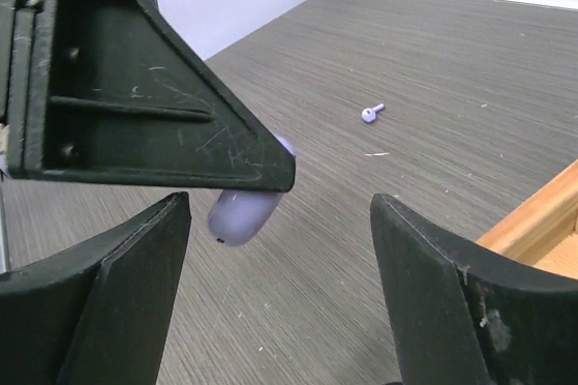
Prompt: In image terms, is the pale earbud near 241,211 left of the end effector? Yes or no?
Response: Yes

